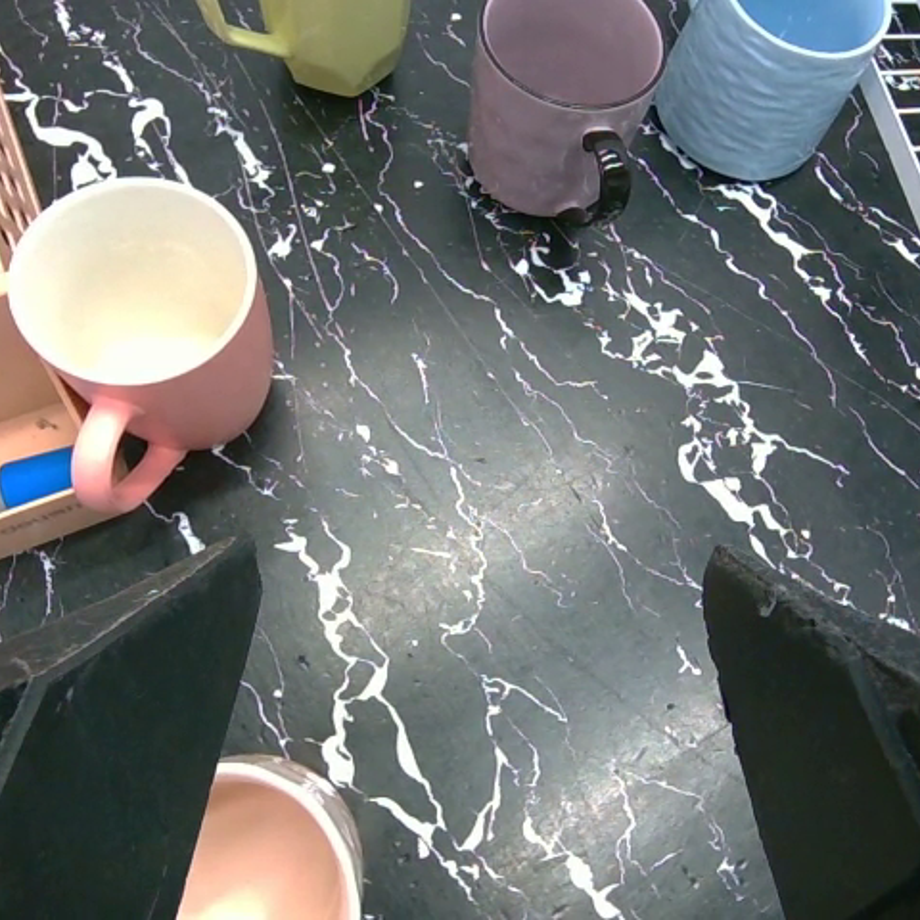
Need the pink mug at 137,288's length. 10.6 cm
Estimate the real-world distance between the tan mug at 340,46 and the mauve cup at 566,68. 11.6 cm
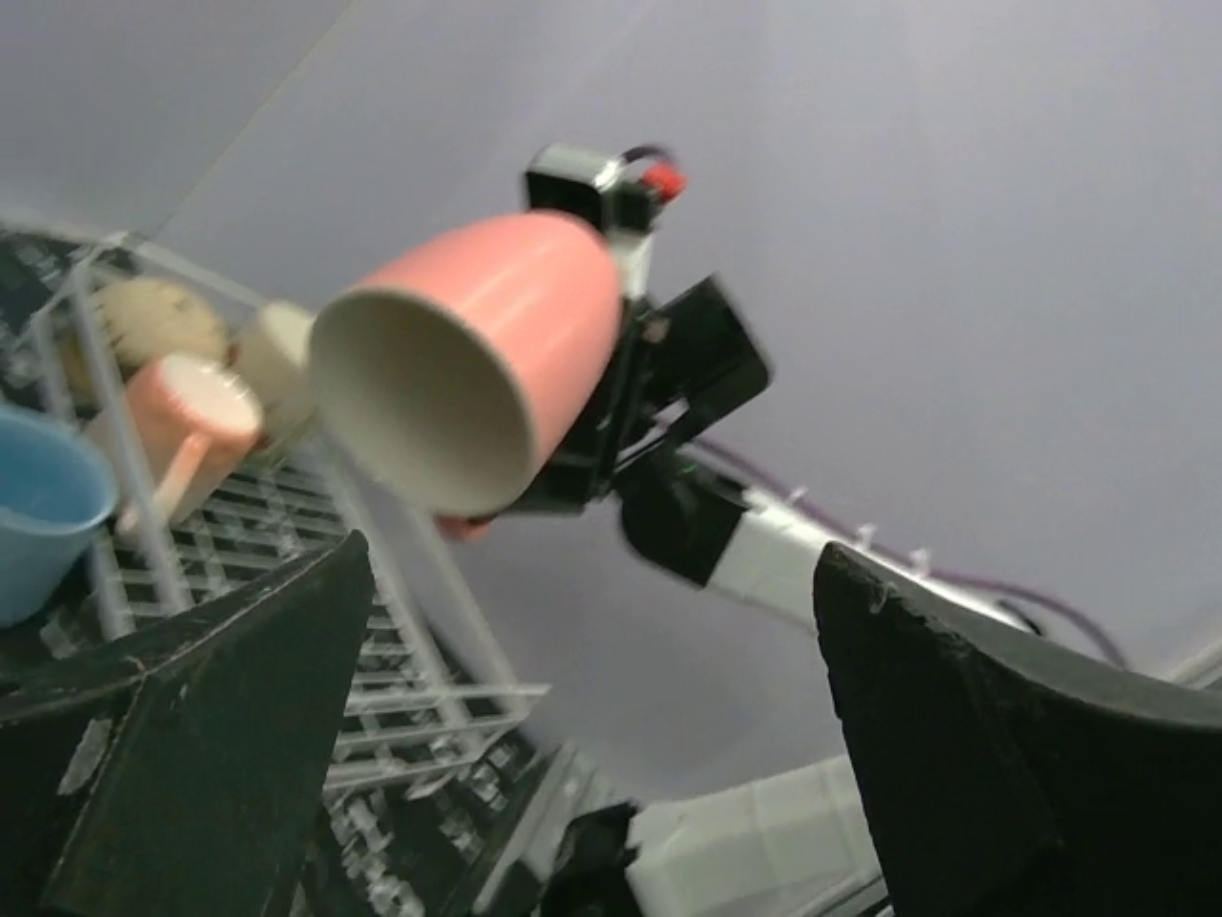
Need the pink cup at 455,363's length. 11.3 cm
Estimate the real-world distance between the pink cup at 455,363 and the blue cup at 58,482. 35.2 cm
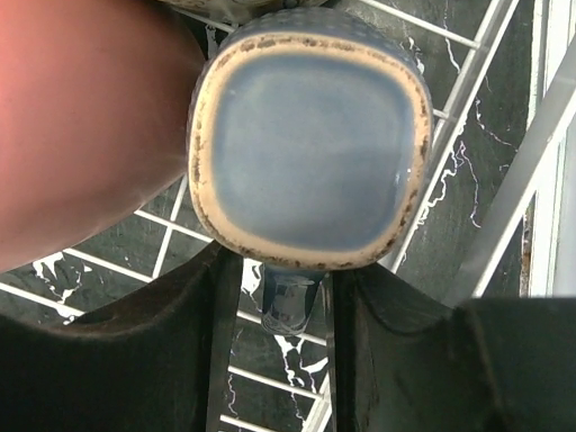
Estimate the real-world distance between the pink cup at 72,73 and the light blue cup at 312,119. 4.5 cm
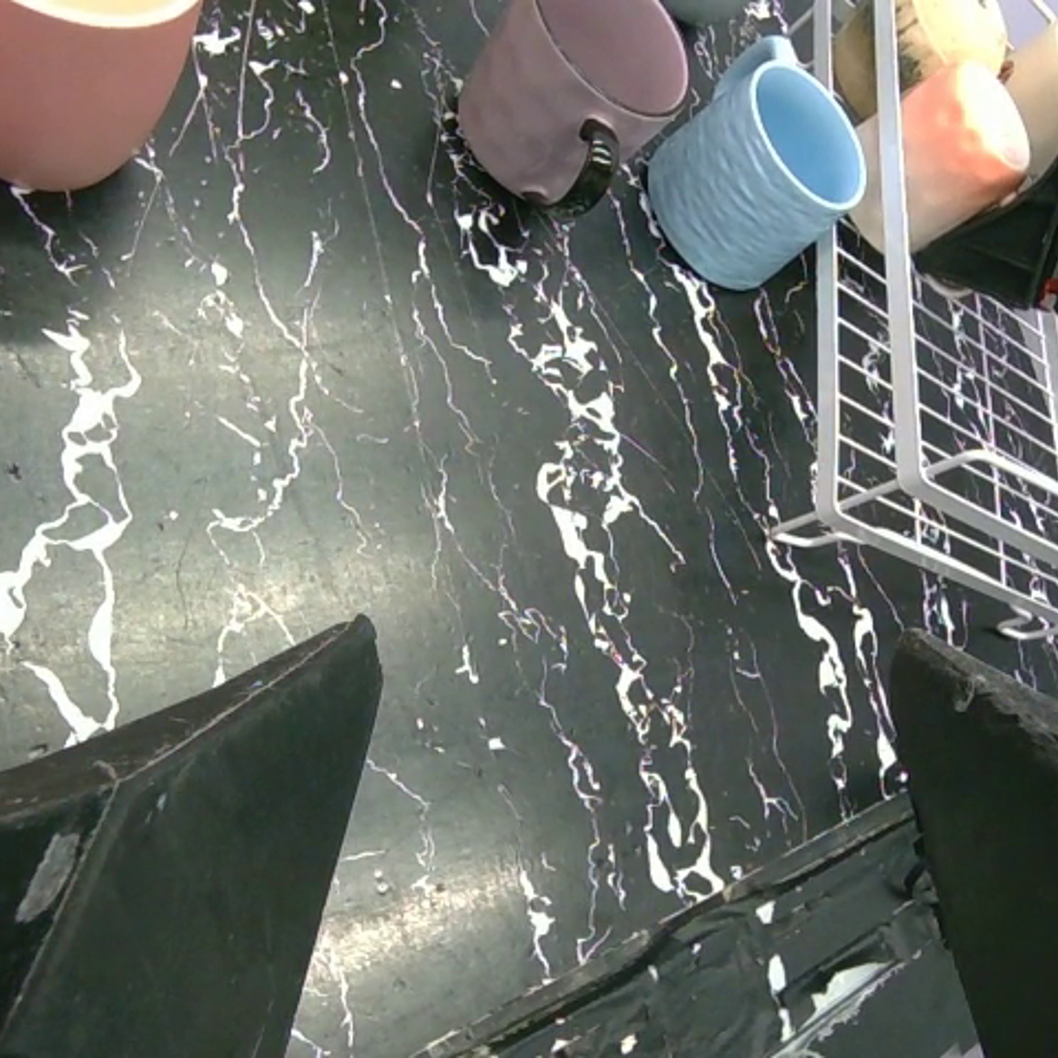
Estimate the real-world distance between the light blue mug at 761,170 and the mauve cup at 576,82. 11.9 cm
